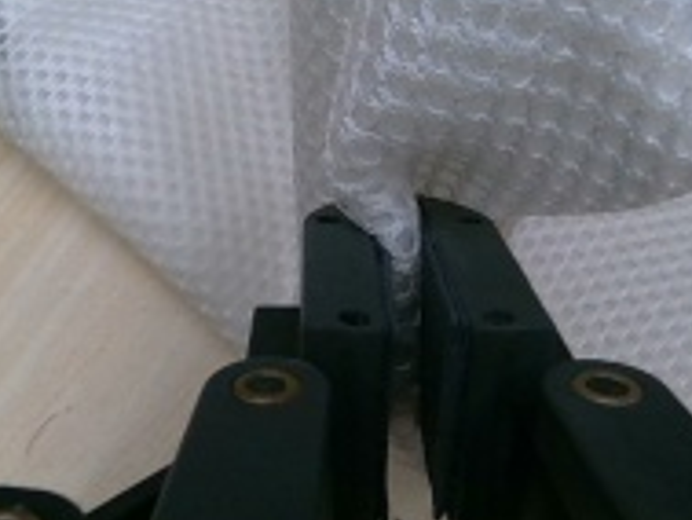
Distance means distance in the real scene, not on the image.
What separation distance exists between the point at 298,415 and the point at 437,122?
47 millimetres

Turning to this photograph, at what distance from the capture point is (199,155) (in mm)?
169

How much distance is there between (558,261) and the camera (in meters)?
0.167

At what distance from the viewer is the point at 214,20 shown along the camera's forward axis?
0.587 feet

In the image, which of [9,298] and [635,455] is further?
[9,298]

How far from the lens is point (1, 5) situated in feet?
0.578

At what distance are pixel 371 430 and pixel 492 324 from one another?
1.7 cm

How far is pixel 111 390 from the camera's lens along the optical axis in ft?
0.531

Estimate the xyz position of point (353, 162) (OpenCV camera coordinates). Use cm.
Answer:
(0.1, -1.3, 10.3)

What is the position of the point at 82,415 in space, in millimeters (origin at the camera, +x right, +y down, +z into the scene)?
(-53, 32, 160)

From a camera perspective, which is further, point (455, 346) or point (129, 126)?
point (129, 126)

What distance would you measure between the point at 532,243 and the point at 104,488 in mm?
100

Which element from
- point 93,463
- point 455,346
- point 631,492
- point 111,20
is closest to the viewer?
point 631,492

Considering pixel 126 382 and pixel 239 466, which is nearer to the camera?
pixel 239 466

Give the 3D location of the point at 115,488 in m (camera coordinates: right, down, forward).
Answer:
(-0.045, 0.045, 0.155)

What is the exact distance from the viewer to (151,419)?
160 mm

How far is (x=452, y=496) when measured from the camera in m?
0.085

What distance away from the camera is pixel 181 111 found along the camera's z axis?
171 mm

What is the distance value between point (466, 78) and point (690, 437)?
5.1 centimetres

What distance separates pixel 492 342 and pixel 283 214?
0.094 metres

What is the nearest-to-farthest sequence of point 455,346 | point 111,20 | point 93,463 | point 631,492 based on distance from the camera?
point 631,492 → point 455,346 → point 93,463 → point 111,20

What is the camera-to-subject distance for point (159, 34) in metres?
0.176
